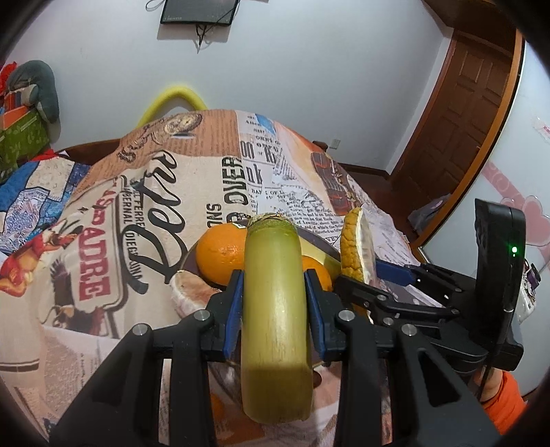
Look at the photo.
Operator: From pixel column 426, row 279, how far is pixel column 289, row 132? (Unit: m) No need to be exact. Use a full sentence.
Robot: The straight-line distance between pixel column 426, row 279 and pixel column 289, row 132 is 0.52 m.
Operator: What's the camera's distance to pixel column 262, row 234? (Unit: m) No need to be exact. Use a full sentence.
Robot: Looking through the camera, pixel column 262, row 234 is about 0.12 m away.
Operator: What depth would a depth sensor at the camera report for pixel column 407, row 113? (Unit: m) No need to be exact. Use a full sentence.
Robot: Relative to the camera, pixel column 407, row 113 sits at a depth of 1.61 m.
